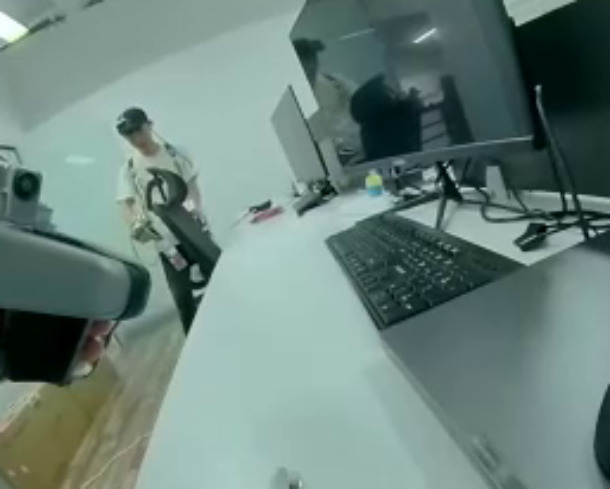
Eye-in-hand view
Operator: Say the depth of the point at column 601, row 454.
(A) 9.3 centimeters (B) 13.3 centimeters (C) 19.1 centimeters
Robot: (A)
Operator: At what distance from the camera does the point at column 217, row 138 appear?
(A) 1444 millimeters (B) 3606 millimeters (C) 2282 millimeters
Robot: (B)
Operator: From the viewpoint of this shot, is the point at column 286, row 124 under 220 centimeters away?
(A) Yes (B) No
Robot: (A)
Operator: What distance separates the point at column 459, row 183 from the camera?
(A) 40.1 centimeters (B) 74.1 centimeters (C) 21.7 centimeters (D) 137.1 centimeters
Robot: (B)
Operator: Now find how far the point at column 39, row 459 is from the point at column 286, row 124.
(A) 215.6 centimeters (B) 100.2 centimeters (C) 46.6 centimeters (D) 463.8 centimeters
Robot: (A)
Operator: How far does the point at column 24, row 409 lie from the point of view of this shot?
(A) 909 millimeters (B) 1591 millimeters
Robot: (B)
